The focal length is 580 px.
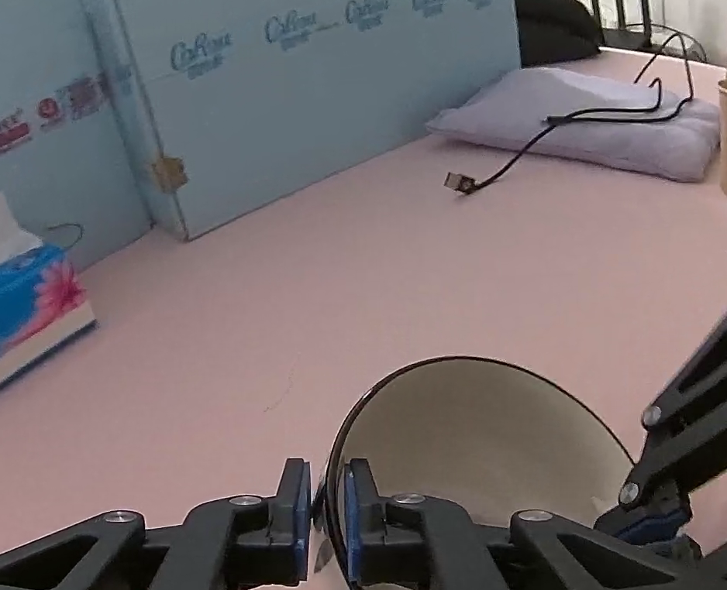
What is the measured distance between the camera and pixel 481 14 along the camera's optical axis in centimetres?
61.0

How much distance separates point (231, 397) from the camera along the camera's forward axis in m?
0.304

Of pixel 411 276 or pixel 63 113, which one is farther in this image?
pixel 63 113

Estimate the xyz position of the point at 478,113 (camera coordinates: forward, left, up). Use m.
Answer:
(0.559, -0.117, 0.184)

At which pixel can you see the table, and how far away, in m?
(411, 255), 0.404 m

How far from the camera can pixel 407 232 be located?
1.417 ft

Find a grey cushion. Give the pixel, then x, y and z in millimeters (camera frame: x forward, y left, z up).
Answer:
(578, 132), at (496, -199, 152)

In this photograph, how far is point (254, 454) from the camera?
10.50 inches

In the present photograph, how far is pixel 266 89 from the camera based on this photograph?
0.473 m

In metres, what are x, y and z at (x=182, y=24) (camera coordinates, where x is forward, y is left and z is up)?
(0.404, 0.138, 0.215)

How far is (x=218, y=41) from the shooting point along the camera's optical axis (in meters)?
0.429

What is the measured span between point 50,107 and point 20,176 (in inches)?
2.44

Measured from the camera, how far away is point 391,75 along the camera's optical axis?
0.554 m

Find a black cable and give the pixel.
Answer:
(507, 166)

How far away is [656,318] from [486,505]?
191 millimetres

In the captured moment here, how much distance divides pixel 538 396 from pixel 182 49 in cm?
37.4

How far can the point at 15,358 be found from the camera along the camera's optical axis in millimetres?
338

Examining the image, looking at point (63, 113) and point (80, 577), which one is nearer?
point (80, 577)

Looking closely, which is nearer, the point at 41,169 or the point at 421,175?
the point at 41,169

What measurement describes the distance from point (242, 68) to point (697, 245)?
38.0cm
